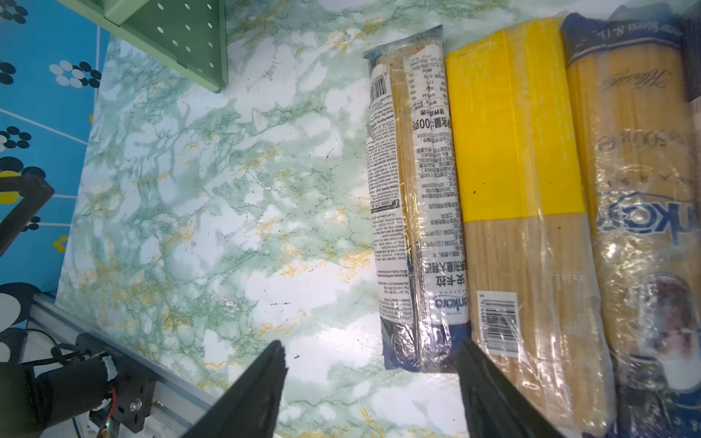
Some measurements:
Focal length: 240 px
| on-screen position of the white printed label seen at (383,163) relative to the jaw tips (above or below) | above |
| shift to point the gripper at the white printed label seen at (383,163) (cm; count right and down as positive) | +2, -3 |
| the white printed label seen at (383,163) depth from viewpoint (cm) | 21 |
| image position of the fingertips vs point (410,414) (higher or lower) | higher |
